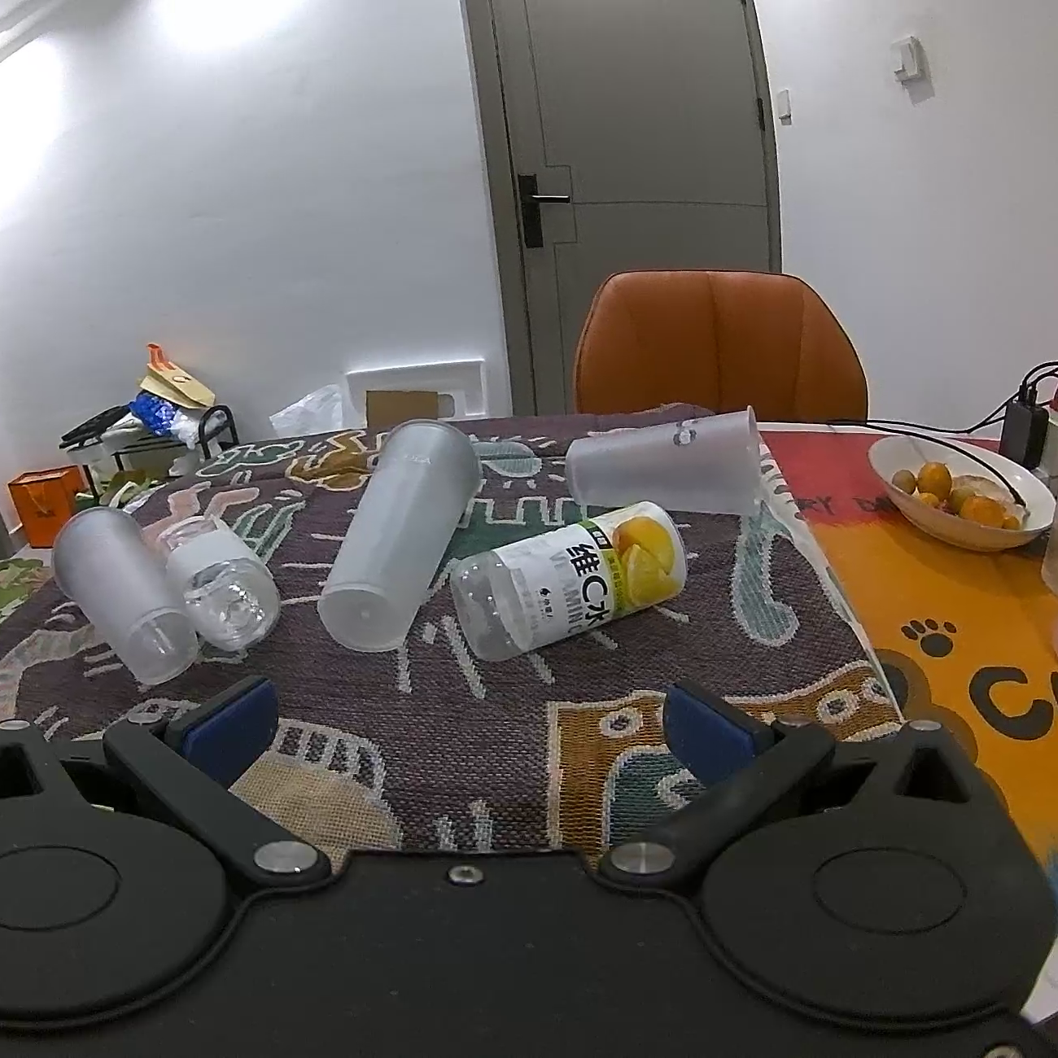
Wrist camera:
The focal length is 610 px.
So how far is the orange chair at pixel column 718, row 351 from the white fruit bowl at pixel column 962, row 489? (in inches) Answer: Approximately 21.0 in.
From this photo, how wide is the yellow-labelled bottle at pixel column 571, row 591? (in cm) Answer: Approximately 5.9 cm.
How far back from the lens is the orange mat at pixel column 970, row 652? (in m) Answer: Approximately 0.286 m.
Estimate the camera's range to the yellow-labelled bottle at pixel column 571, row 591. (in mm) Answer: Approximately 321 mm.
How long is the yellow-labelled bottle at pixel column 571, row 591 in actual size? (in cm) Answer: Approximately 13.5 cm.
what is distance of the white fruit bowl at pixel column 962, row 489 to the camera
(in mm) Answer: Approximately 408 mm.
